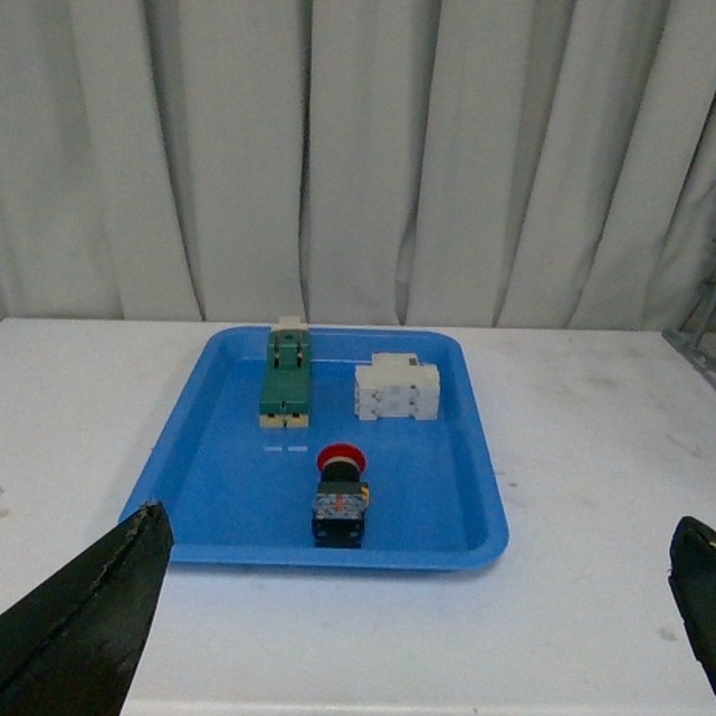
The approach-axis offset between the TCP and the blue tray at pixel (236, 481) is 0.317 m.
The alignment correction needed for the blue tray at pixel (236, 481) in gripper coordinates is 0.104 m left and 0.252 m down.
